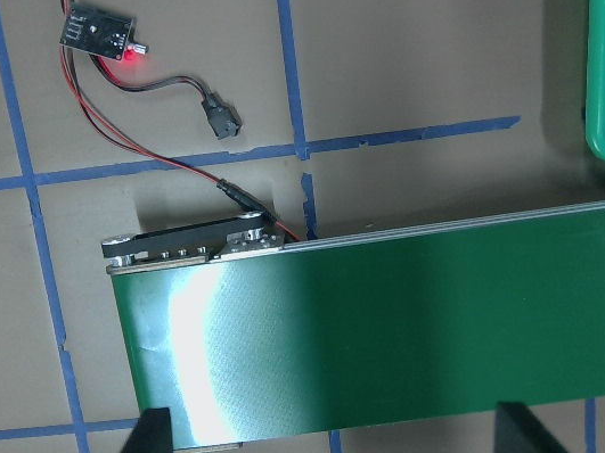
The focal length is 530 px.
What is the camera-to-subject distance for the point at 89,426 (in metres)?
0.498

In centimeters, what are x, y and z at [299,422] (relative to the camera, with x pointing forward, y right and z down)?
(41.8, -0.3, 15.6)

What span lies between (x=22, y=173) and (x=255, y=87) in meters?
0.217

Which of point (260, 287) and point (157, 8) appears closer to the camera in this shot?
point (260, 287)

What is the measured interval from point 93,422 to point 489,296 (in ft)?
1.237

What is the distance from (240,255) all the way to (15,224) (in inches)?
8.66

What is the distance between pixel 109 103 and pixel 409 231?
0.270 meters

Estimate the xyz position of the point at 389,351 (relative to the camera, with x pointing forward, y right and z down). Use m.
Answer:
(0.410, 0.067, 0.096)

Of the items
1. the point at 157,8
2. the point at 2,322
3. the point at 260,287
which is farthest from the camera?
the point at 2,322

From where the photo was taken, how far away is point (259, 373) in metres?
0.411

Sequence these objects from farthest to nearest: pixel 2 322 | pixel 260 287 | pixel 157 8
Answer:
pixel 2 322
pixel 157 8
pixel 260 287

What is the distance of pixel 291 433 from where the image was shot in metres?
0.420

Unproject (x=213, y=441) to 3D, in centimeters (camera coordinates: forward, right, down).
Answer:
(41.9, -7.1, 17.1)

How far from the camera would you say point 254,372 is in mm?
411

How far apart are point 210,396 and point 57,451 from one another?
204 mm

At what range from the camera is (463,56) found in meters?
0.441

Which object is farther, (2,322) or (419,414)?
(2,322)

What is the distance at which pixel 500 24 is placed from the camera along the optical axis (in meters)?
0.437

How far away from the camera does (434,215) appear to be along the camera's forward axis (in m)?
0.465

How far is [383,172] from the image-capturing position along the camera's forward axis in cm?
45.7

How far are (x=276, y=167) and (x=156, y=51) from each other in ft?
0.453

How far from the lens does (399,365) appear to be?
41.2 centimetres

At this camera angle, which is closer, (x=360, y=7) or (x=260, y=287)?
(x=260, y=287)
